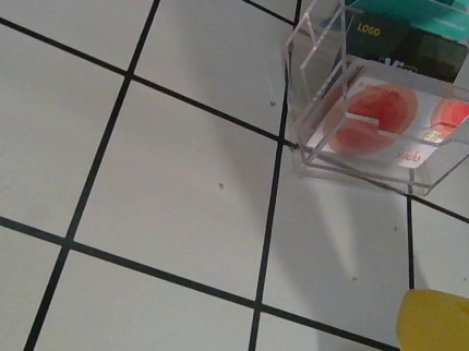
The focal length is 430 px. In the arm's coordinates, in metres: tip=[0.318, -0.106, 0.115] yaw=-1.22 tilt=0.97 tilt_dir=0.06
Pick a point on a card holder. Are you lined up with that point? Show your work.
Card holder: at (384, 113)
Where the gripper would land, going straight down: (86, 335)
Gap right in the image ≈ 0.151 m
Gap up in the image ≈ 0.119 m
Image right, in the arm's axes = (cos(yaw), sin(yaw)) = (cos(-1.22), sin(-1.22)) = (0.344, -0.939)
Image up, in the arm's axes = (-sin(yaw), cos(yaw)) = (0.939, 0.344)
Move = gap right · image right + gap up · image up = 0.151 · (0.344, -0.939) + 0.119 · (0.939, 0.344) = (0.164, -0.101) m
New position = tip + move = (0.318, -0.106) + (0.164, -0.101) = (0.482, -0.207) m
Length of the move = √(0.164² + (-0.101)²) = 0.193 m
Lined up (within 0.02 m)? 0.193 ≥ 0.02, so no
